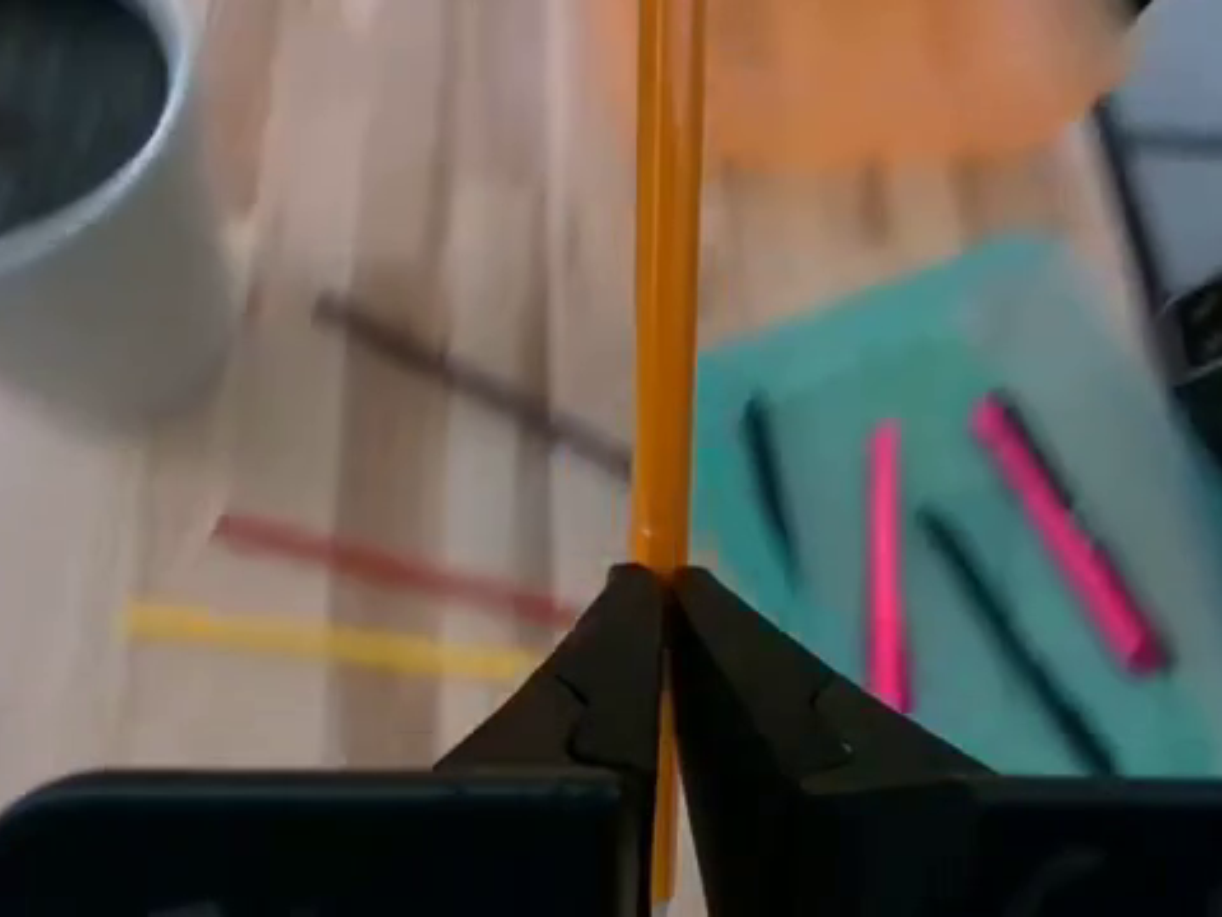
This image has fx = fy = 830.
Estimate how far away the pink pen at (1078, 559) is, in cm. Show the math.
Real size ≈ 14.0 cm
Opposite edges: (977, 409), (1153, 671)
Size in pixels = √((1153 − 977)² + (671 − 409)²) = 316 px
Depth = focal length × real size / size in pixels = 830 × 14.0 / 316 = 36.8 cm
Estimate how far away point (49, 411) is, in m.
0.296
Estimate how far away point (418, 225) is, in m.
0.377
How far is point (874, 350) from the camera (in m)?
0.397
